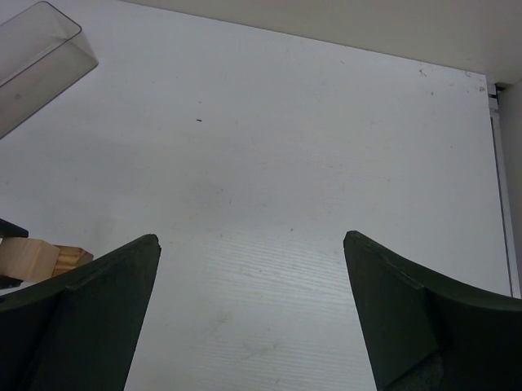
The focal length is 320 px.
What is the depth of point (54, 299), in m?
0.08
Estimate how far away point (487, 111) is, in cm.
50.0
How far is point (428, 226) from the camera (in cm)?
42.2
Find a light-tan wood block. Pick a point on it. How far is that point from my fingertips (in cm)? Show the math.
Where the fingertips would meet: at (251, 239), depth ≈ 14.9 cm
Light-tan wood block: at (28, 260), depth ≈ 24.0 cm
Forward = object depth - fingertip depth = 24.0 - 14.9 = 9.1 cm
Right of the fingertips ≈ -17.2 cm
Down from the fingertips ≈ 2.8 cm
Straight-line distance = sqrt(forward^2 + right^2 + down^2) = sqrt(9.1^2 + (-17.2)^2 + 2.8^2) = 19.7 cm
